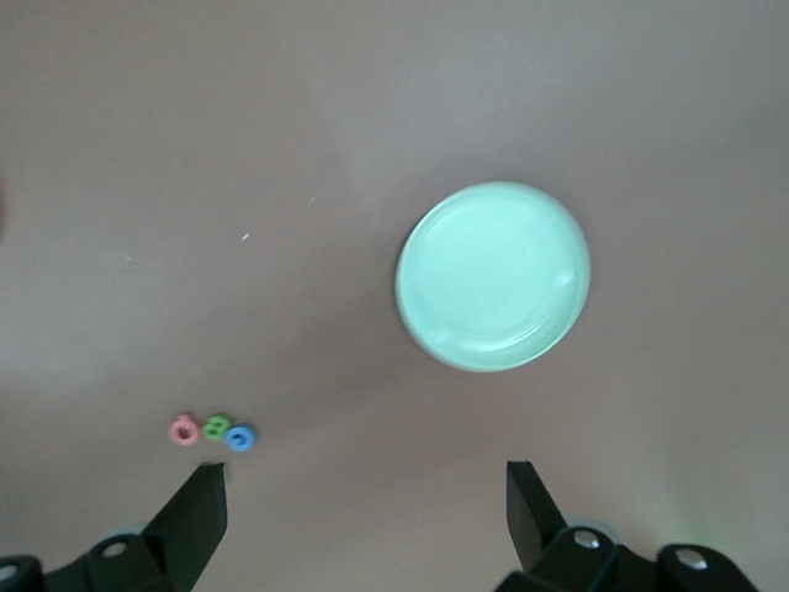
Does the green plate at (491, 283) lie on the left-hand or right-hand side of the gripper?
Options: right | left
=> right
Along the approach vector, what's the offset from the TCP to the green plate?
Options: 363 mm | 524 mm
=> 363 mm
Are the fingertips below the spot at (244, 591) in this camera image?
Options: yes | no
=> no
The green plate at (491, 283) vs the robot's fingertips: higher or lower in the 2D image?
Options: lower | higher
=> higher
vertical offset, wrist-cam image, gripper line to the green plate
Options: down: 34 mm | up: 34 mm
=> up: 34 mm
